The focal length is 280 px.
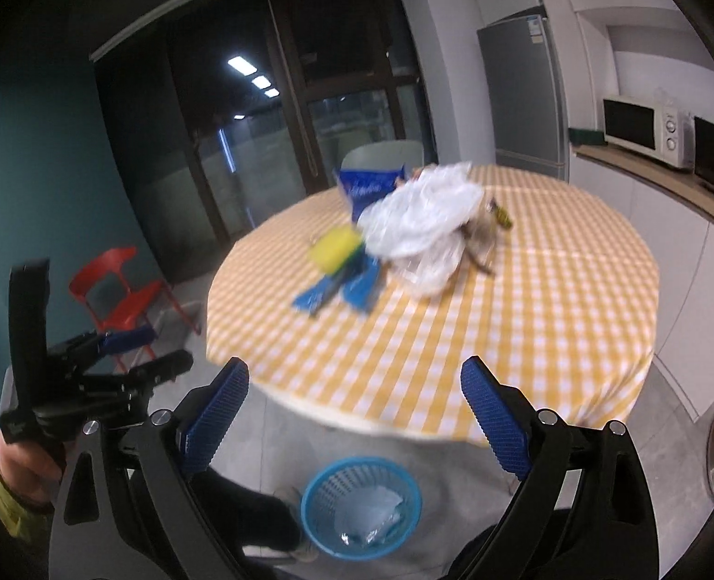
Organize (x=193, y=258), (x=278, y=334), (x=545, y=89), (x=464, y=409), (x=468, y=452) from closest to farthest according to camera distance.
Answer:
(x=464, y=409), (x=278, y=334), (x=468, y=452), (x=545, y=89), (x=193, y=258)

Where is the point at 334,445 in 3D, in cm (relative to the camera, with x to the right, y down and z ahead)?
(-7.6, 53.5, 87.4)

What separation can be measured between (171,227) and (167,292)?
97.7 centimetres

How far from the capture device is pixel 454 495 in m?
0.636

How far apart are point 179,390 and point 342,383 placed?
1399 mm

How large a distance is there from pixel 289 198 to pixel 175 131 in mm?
1119

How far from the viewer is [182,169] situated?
1803 mm

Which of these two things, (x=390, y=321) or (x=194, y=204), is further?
(x=194, y=204)

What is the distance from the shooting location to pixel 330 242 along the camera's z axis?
338 mm

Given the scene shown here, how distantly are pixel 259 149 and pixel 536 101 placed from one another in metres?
1.873

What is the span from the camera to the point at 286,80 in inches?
60.49

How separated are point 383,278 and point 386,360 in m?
0.126

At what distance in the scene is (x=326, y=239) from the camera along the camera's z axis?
0.349 m

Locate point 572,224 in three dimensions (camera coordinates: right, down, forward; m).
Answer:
(0.342, -0.102, 0.347)

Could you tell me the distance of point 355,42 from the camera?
1.450 metres

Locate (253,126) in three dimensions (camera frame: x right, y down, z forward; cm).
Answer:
(-77.6, -122.6, 177.2)

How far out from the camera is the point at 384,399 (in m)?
0.202

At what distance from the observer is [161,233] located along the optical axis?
204.5 cm

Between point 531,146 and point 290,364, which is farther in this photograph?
point 531,146

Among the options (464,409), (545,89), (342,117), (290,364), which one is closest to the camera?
(464,409)

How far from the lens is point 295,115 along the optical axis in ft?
5.571

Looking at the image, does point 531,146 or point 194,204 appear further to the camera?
point 194,204

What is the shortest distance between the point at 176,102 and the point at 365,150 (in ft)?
5.148
